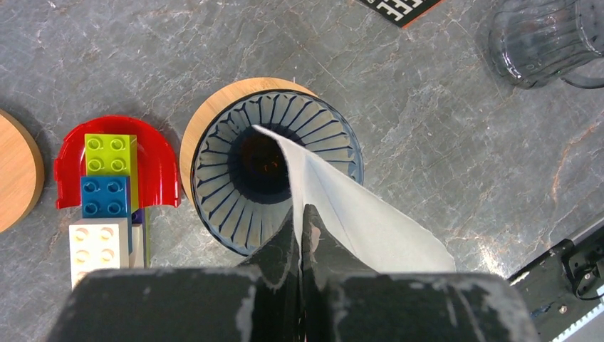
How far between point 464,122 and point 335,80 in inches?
6.43

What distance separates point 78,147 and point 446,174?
0.370 metres

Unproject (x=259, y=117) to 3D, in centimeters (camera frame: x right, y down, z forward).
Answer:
(-2.7, -3.1, 17.8)

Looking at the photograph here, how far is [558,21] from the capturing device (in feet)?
0.931

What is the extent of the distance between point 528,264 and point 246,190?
0.409m

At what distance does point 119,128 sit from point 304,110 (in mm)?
177

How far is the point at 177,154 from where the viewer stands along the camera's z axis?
294mm

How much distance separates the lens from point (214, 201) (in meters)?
0.168

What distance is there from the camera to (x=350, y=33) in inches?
12.51

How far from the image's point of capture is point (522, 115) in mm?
376

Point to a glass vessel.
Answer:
(541, 35)

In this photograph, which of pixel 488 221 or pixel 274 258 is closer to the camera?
pixel 274 258

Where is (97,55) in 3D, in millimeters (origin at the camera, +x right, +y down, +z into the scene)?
(-185, -103, 271)

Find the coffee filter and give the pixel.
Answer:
(356, 214)

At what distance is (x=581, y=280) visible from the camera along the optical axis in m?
0.412

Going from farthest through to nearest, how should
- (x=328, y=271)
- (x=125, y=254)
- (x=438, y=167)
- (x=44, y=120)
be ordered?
(x=438, y=167) > (x=44, y=120) > (x=125, y=254) > (x=328, y=271)

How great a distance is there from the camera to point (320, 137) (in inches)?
7.12

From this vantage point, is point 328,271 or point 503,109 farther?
point 503,109

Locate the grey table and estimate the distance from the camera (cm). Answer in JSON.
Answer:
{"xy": [441, 121], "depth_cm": 35.2}

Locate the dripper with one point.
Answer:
[221,199]

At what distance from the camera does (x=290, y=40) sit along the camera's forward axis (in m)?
0.306
